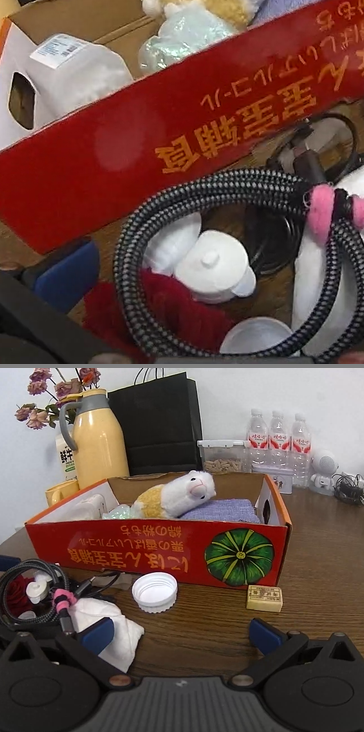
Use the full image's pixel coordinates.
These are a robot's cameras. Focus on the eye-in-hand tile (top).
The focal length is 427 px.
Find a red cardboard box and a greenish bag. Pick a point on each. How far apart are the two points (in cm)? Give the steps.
Red cardboard box: at (297, 108), depth ~ 21.2 cm
Greenish bag: at (182, 34), depth ~ 22.8 cm
Offset in the image plane ~ 7.3 cm
Depth offset = 22.8 - 21.2 = 1.6 cm
Total distance = sqrt(offset in the image plane**2 + depth offset**2) = sqrt(7.3**2 + 1.6**2) = 7.5 cm
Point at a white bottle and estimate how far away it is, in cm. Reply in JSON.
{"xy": [74, 79], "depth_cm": 21.9}
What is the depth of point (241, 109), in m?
0.198
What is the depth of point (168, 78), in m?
0.174
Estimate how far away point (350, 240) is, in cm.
13.8
